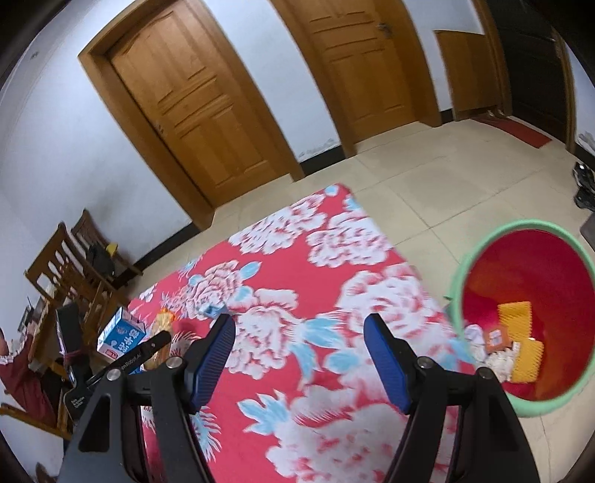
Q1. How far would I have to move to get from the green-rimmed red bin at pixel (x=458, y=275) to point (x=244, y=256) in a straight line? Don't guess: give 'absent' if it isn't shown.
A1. Close to 12.5 inches.

